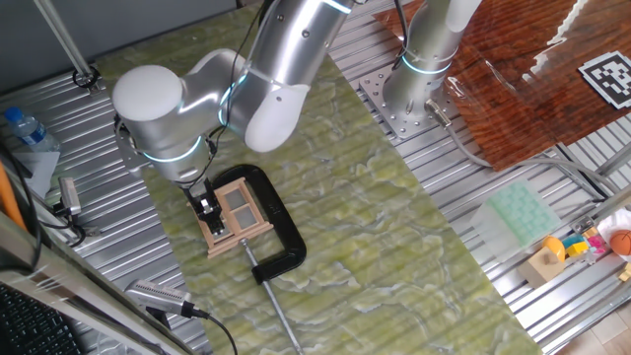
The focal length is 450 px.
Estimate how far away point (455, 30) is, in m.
0.967
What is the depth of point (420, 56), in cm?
104.9
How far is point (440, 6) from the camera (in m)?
0.917
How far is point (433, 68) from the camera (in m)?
1.070
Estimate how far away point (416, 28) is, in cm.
100.9
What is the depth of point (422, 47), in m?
1.026
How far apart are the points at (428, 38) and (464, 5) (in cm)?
12.1
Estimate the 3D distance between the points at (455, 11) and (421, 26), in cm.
10.1
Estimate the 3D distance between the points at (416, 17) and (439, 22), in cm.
7.5
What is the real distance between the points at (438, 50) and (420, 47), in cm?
4.0
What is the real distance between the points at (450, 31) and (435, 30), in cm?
3.1
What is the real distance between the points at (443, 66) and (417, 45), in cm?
9.0
